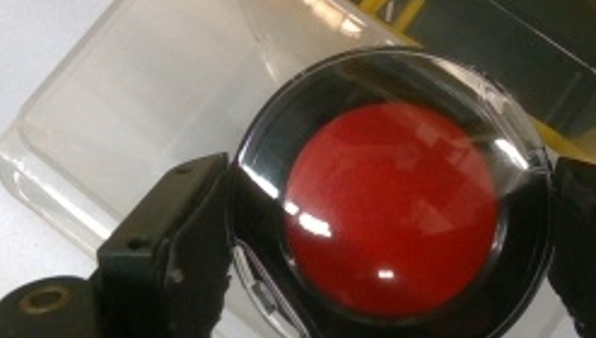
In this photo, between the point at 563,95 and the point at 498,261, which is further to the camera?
the point at 563,95

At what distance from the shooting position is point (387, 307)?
0.08 meters

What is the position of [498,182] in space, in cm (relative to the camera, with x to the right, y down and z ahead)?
(3.2, 0.2, 8.1)

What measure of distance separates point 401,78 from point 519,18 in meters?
0.14

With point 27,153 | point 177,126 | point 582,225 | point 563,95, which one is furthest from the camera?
point 177,126

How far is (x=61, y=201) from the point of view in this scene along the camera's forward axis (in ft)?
0.38

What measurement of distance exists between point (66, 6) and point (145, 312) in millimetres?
206

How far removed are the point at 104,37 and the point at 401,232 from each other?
8.4cm

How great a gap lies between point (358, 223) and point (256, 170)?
1.9 centimetres

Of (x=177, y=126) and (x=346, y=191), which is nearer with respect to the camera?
(x=346, y=191)

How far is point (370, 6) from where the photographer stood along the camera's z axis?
0.666 feet

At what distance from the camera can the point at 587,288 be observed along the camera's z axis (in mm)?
78

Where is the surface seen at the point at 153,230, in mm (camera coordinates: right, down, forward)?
(-19, 8, 72)

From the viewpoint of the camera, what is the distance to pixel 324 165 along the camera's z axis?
83mm

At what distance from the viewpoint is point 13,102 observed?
22.9 cm

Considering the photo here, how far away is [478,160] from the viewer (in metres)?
0.08

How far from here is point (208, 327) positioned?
0.273ft

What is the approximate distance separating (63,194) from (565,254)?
0.10 metres

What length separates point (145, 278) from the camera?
0.07 metres

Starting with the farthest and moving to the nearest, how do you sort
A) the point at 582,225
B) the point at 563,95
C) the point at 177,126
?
1. the point at 177,126
2. the point at 563,95
3. the point at 582,225

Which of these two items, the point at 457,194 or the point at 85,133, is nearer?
the point at 457,194

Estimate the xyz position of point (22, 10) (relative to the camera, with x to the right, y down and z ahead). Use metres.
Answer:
(-0.119, -0.069, 0.236)
